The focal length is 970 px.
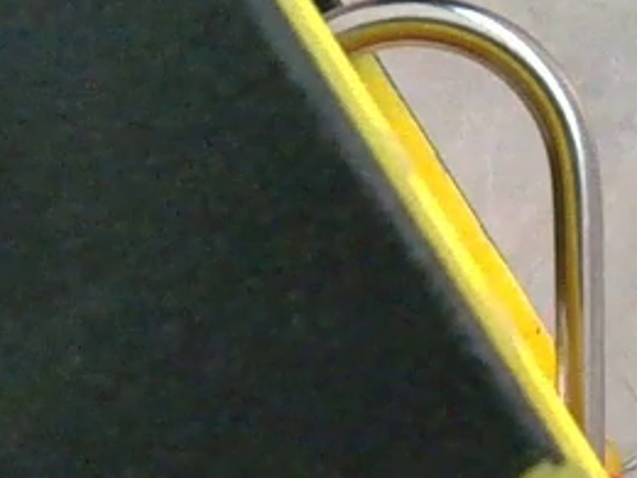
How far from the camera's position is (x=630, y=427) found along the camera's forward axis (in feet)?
1.003

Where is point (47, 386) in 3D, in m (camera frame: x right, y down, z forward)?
(-0.011, 0.006, 0.042)

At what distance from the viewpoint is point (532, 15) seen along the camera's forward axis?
0.444m

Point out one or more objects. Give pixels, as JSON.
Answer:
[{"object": "steel shackle", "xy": [567, 209]}]

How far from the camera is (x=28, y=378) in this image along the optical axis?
0.138 feet

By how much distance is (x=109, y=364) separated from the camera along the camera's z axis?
0.137ft

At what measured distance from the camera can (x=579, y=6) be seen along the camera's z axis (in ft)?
1.445

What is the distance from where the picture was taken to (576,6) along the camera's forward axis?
0.441m

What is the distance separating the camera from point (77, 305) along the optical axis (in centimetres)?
4.2

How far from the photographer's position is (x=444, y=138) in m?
0.413
